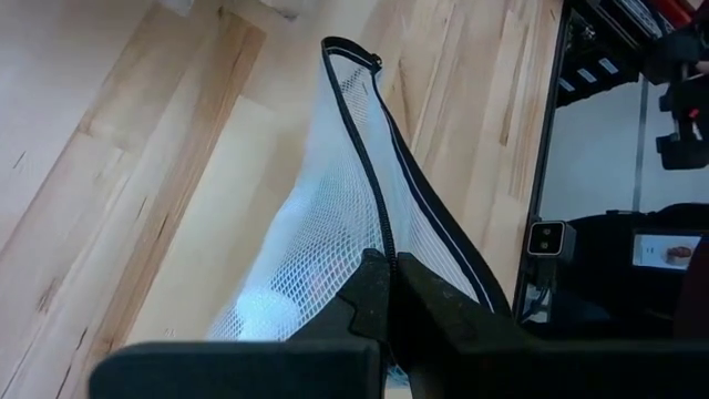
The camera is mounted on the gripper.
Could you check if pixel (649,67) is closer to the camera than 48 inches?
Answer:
Yes.
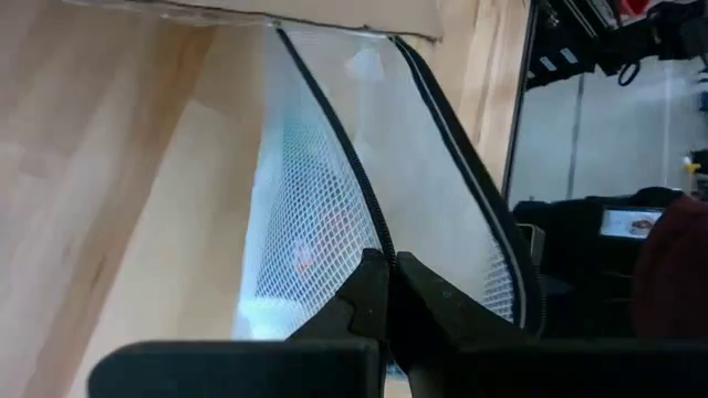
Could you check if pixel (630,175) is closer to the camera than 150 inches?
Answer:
Yes.
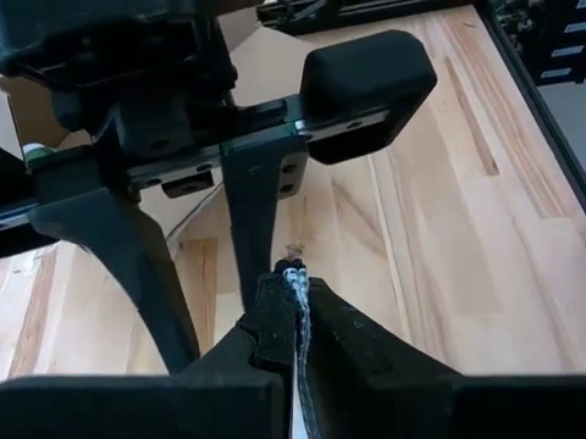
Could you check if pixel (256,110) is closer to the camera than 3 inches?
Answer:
No.
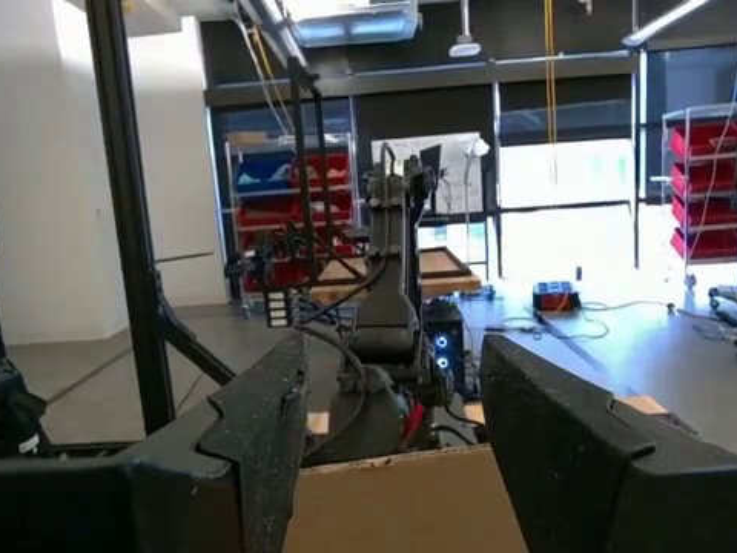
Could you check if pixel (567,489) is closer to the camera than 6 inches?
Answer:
Yes.
